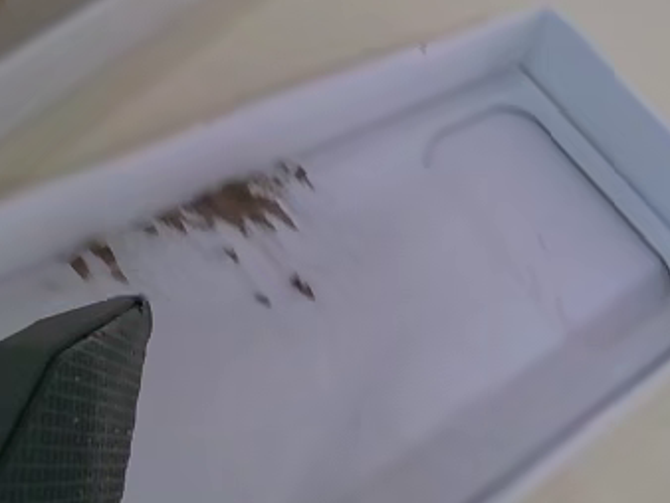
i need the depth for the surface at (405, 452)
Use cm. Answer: About 18.0 cm
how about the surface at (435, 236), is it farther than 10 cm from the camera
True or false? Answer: True
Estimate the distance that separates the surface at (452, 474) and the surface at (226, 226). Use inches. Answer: About 3.3 in
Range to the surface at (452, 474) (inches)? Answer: About 7.0 in
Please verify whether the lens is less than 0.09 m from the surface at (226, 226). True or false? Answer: False
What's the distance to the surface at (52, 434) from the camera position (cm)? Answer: About 7.2 cm
